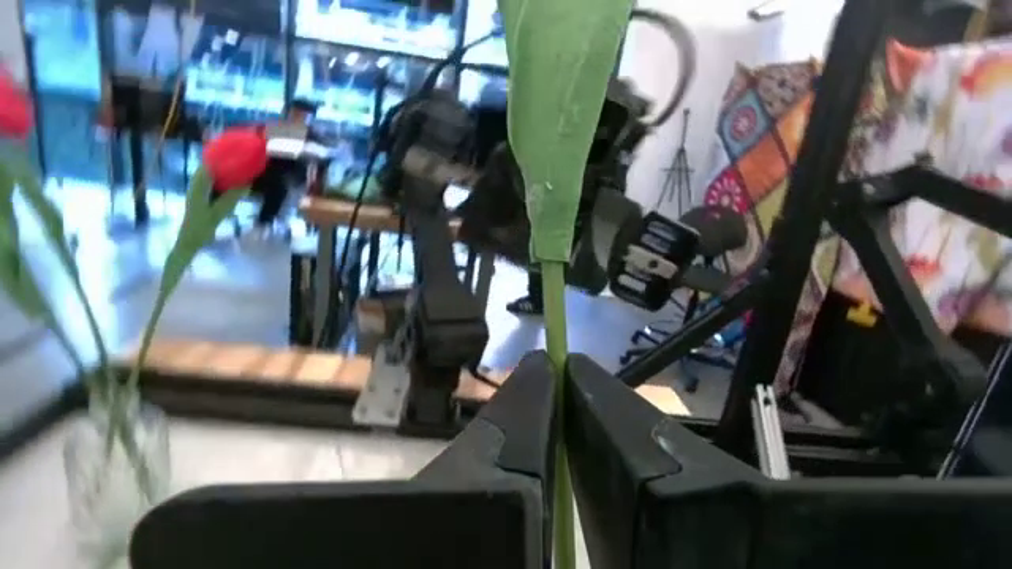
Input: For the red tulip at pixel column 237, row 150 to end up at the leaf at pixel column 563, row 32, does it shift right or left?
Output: Right
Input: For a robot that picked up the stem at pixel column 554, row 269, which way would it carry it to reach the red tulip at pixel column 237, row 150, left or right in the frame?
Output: Left
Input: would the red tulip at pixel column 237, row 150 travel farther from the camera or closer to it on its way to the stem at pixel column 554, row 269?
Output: Closer
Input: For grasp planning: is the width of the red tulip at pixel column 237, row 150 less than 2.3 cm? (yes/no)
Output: No
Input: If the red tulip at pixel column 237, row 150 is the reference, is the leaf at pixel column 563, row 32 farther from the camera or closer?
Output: Closer
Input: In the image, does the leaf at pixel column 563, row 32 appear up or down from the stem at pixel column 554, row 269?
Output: Up
